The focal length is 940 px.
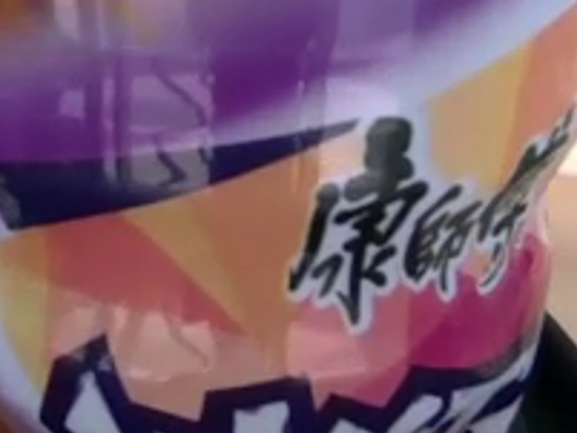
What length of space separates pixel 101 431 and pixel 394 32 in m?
0.037

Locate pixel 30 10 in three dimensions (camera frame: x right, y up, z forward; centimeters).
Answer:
(-1.7, 1.3, 5.9)

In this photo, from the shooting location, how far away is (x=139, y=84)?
0.199 feet

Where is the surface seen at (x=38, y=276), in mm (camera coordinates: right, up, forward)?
(-19, -5, 67)

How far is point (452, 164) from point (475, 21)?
0.40 inches

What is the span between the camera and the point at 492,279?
0.077 metres

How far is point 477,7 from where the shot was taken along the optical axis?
6.5cm

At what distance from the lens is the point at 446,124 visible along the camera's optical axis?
0.068 meters

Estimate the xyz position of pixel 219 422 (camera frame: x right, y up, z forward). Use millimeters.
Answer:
(-6, -16, 72)

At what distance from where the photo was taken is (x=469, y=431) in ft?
0.273

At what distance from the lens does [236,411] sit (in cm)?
7.2

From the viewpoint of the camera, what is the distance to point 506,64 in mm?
68

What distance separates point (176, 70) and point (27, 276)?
2.0cm

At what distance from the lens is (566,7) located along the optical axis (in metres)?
0.069

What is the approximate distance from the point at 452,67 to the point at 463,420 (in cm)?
3.1

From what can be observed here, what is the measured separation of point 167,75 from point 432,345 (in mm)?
31

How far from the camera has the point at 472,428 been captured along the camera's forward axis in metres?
0.083
